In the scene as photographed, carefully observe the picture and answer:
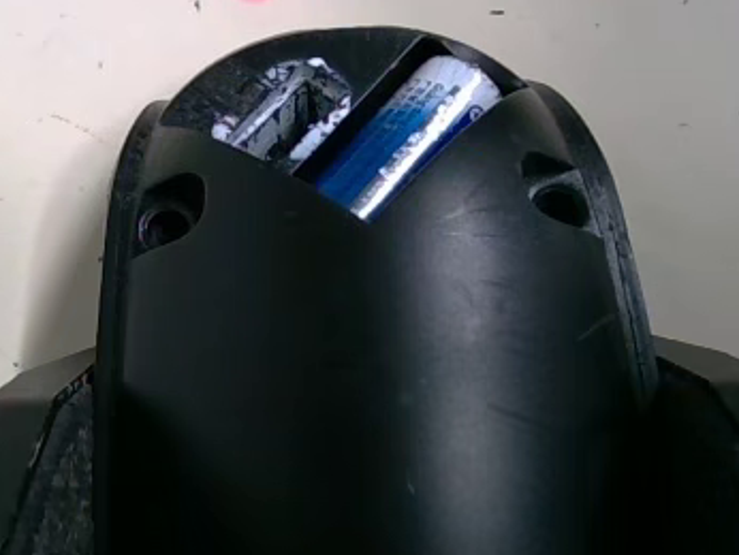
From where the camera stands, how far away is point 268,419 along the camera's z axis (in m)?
0.080

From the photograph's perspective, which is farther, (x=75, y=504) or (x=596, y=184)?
(x=596, y=184)

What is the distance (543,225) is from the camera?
0.092m

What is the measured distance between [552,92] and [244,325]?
49mm

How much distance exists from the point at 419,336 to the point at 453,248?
0.034 feet

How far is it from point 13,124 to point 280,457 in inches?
3.00

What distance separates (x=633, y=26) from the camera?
0.140 meters

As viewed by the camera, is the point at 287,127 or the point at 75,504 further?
the point at 287,127

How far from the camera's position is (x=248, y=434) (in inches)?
3.12

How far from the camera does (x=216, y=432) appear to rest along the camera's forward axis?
3.12 inches

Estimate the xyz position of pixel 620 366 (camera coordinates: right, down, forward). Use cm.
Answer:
(2.5, 0.9, 8.7)

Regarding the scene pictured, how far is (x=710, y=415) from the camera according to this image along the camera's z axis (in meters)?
0.077

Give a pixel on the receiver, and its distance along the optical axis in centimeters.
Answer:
(278, 112), 9.7 centimeters

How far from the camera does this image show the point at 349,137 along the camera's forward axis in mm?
96

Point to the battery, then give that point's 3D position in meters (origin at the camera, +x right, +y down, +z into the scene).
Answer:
(400, 131), at (0.003, -0.016, 0.095)

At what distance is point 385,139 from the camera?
95 millimetres

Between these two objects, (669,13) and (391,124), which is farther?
(669,13)

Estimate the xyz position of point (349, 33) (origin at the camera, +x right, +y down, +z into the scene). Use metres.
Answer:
(-0.003, -0.030, 0.103)
